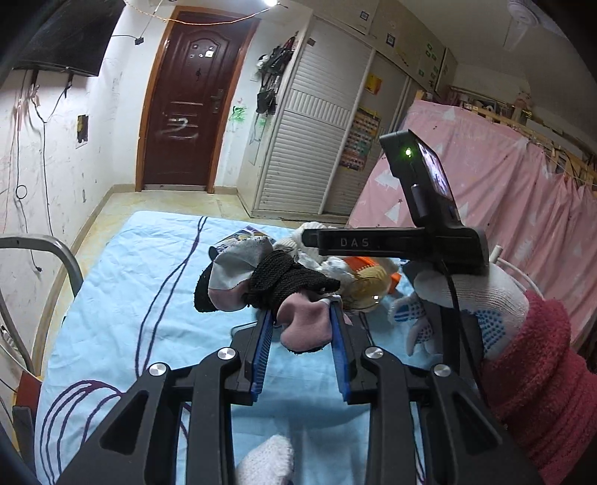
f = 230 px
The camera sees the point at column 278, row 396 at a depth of 14.1cm.
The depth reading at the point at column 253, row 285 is 11.0cm.
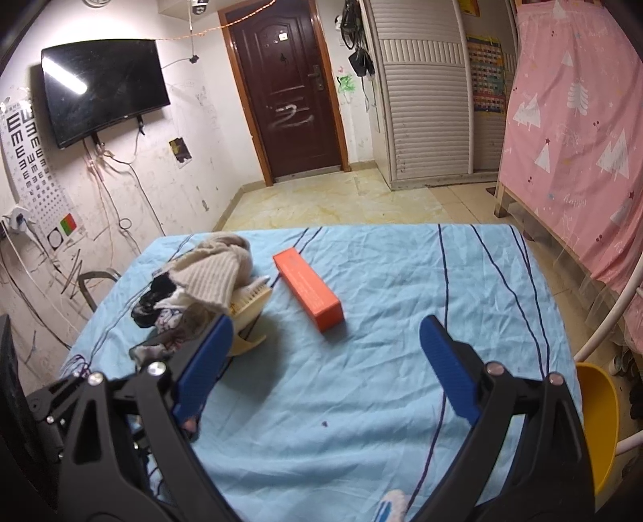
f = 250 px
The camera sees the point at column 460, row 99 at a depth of 142.4cm.
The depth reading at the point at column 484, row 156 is 173.7cm.
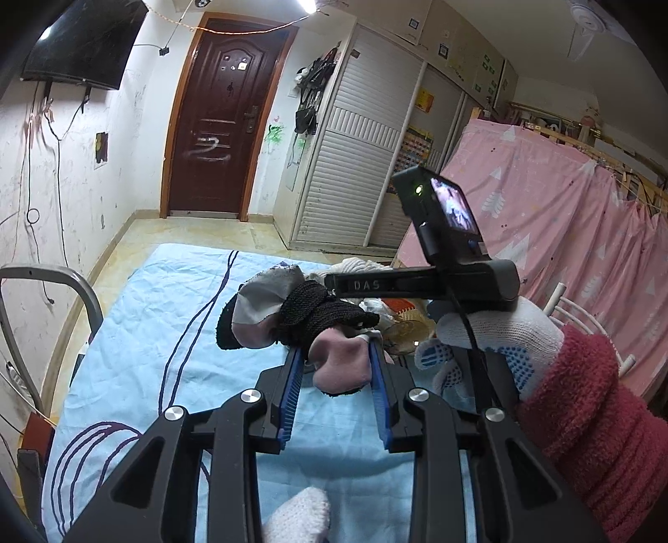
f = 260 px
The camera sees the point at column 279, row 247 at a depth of 214.3cm.
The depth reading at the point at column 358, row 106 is 162.4cm.
